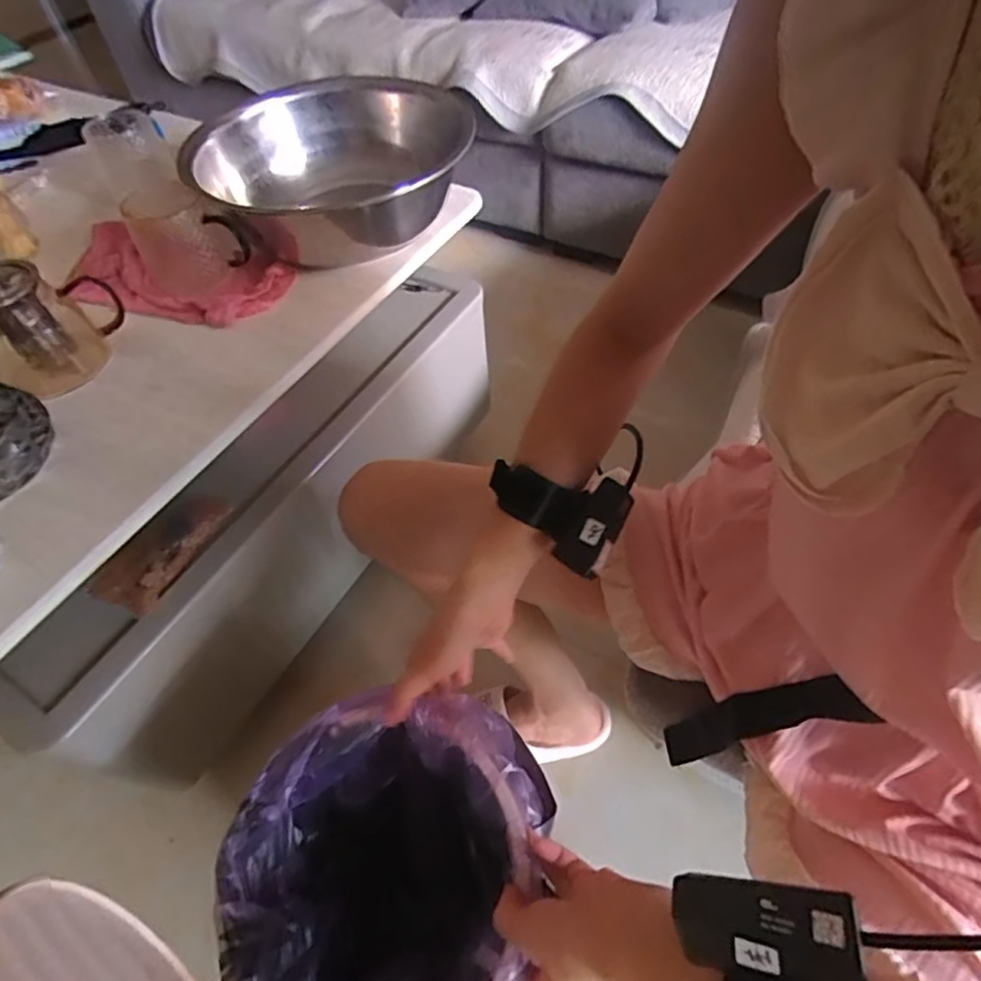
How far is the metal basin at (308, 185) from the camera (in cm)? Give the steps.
Edges: (182, 182), (476, 124)
Physical size ≈ 35.2 cm
Size in pixels = √((476 − 182)² + (182 − 124)²) = 300 px
Focal length ≈ 590 px
Distance = focal length × physical size ÷ size in pixels = 590 × 35.2 ÷ 300 = 69.2 cm
